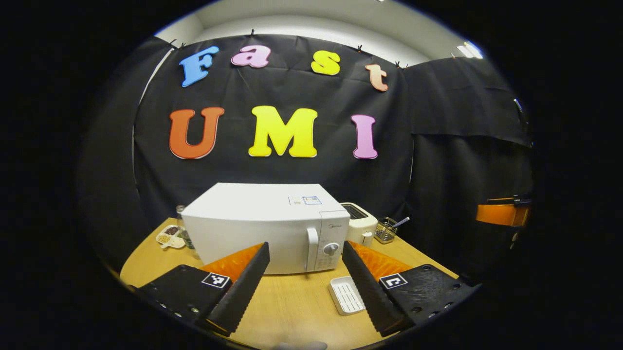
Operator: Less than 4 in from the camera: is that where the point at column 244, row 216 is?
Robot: No.
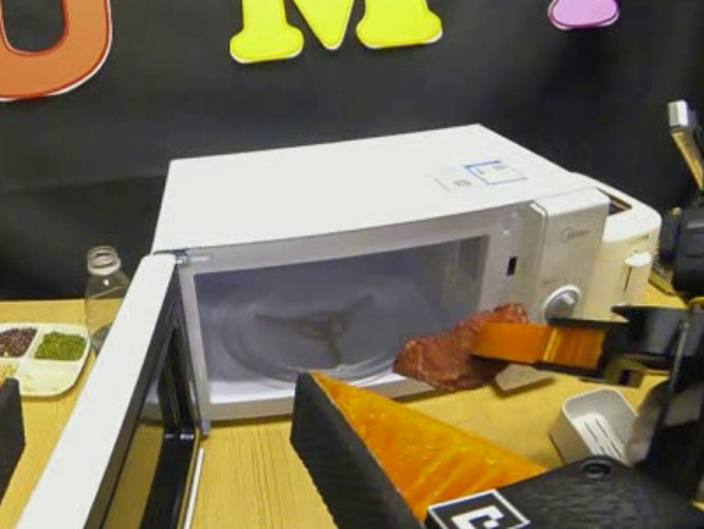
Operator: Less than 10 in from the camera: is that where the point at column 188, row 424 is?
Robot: No.
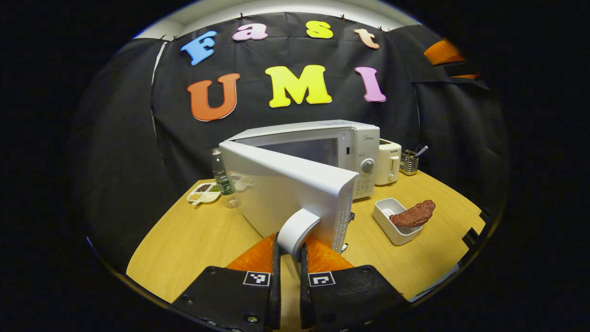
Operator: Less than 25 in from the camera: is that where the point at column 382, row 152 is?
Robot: Yes.
